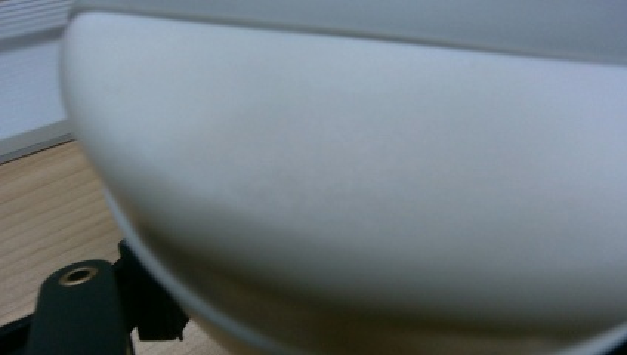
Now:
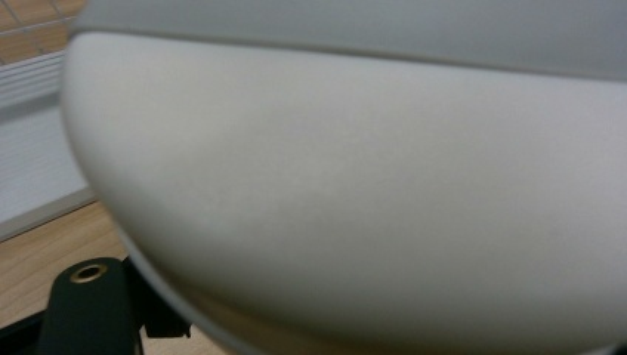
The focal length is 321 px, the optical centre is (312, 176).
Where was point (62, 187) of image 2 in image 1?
[20, 125]
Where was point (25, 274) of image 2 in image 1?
out of view
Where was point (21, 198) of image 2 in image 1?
out of view
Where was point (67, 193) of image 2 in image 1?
[24, 131]
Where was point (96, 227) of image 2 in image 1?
[56, 170]
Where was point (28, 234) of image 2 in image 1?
out of view
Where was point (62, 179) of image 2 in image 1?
[20, 118]
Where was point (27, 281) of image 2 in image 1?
out of view
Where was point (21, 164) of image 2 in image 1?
out of view
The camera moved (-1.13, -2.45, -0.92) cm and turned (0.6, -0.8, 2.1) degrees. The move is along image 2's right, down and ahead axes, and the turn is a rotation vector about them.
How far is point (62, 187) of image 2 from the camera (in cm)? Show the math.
In image 1: (20, 125)
Lens distortion: small
Without the rotation = (20, 125) rotated by (-0.6, 0.8, -2.1) degrees = (27, 140)
Disparity in y = 140 - 187 = -47 px
Pixels from centre = 140 - 176 = -36 px
Depth = (focal length × move down - pixels from centre × move ahead) / disparity = (321 × (-2.45) - (-36) × (-0.92)) / (-47) = (-786.45 - 33.12) / (-47) = -819.57 / (-47) = 17.4 cm
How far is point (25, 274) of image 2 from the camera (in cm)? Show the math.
In image 1: out of view, so can't triangulate
Estimated depth ≈ 15.9 cm
